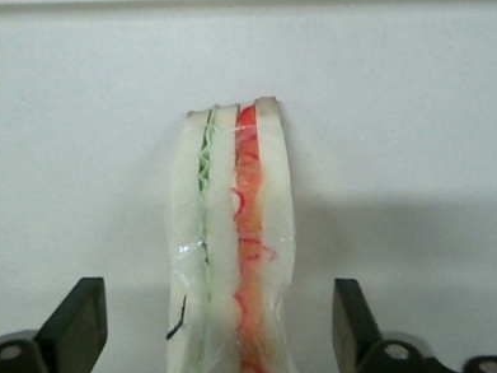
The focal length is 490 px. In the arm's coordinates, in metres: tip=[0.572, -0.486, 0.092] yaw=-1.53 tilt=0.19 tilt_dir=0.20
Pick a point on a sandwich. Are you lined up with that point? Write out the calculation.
Sandwich: at (233, 270)
Spot straight below the gripper: (230, 269)
Gap right in the image: about 0.001 m
Gap up in the image: about 0.000 m
Image right, in the arm's axes = (cos(yaw), sin(yaw)) = (cos(-1.53), sin(-1.53)) = (0.041, -0.999)
Image up, in the arm's axes = (-sin(yaw), cos(yaw)) = (0.999, 0.041)
Move = gap right * image right + gap up * image up = 0.001 * (0.041, -0.999) + 0.000 * (0.999, 0.041) = (0.000, -0.001) m
Target = tip + move = (0.572, -0.486) + (0.000, -0.001) = (0.572, -0.487) m
Distance to move = sqrt(0.000^2 + (-0.001)^2) = 0.001 m
Lined up (within 0.02 m)? 0.001 < 0.02, so yes
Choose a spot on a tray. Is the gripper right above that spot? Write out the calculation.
Tray: at (484, 155)
Spot straight below the gripper: (230, 269)
Gap right in the image: about 0.123 m
Gap up in the image: about 0.043 m
Image right, in the arm's axes = (cos(yaw), sin(yaw)) = (cos(-1.53), sin(-1.53)) = (0.041, -0.999)
Image up, in the arm's axes = (-sin(yaw), cos(yaw)) = (0.999, 0.041)
Move = gap right * image right + gap up * image up = 0.123 * (0.041, -0.999) + 0.043 * (0.999, 0.041) = (0.048, -0.121) m
Target = tip + move = (0.572, -0.486) + (0.048, -0.121) = (0.620, -0.607) m
Distance to move = sqrt(0.048^2 + (-0.121)^2) = 0.130 m
Lined up (within 0.02 m)? 0.130 >= 0.02, so no
